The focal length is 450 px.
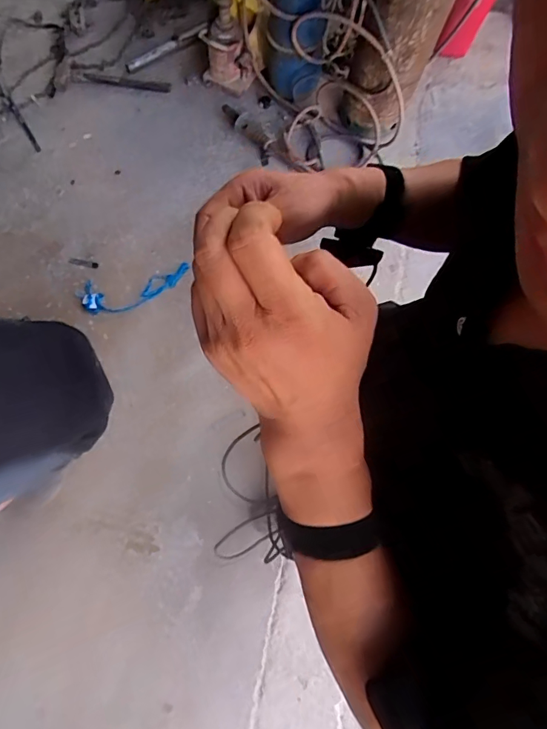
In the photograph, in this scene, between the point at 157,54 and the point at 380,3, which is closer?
the point at 380,3

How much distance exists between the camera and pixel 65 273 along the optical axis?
155.0 centimetres

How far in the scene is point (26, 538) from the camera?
1.316 metres

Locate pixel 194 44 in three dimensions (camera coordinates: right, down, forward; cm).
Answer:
(-34.8, -136.8, 184.5)

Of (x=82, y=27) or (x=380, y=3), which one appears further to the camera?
(x=82, y=27)

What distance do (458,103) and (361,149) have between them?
20.34 inches

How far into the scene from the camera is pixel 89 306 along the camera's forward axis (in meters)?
1.511

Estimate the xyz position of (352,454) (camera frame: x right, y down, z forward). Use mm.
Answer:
(44, 52, 273)

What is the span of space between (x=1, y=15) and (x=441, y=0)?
69.93 inches

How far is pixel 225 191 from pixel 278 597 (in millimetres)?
1261

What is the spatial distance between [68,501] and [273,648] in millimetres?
743

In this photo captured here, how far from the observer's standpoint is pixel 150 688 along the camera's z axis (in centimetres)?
125.5

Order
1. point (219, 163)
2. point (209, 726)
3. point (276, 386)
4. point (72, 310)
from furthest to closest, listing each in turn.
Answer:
point (219, 163)
point (72, 310)
point (209, 726)
point (276, 386)

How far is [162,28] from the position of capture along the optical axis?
1.875m

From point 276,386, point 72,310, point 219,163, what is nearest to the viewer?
point 276,386

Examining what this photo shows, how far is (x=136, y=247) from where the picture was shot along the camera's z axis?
1603 millimetres

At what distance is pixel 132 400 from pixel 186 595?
616mm

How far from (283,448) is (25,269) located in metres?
1.619

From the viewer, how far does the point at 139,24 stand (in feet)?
6.183

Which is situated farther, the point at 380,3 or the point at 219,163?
the point at 219,163

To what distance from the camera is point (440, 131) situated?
1908mm

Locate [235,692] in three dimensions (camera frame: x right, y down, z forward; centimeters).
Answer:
(-11.8, 90.6, 126.7)

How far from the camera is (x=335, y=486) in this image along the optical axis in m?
0.273
